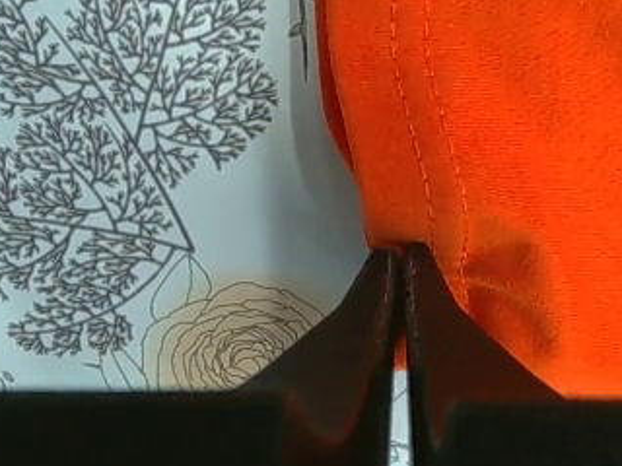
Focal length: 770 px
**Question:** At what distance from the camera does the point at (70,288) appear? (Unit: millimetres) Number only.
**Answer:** 156

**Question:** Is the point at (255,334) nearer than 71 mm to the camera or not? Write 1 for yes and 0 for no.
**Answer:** 0

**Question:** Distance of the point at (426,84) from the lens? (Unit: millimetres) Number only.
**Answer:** 134

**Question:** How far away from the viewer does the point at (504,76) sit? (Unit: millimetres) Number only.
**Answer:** 135

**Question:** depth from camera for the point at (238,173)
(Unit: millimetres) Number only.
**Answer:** 146

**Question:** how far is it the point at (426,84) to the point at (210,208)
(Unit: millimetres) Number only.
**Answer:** 47

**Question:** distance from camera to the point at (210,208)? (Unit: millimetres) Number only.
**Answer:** 149

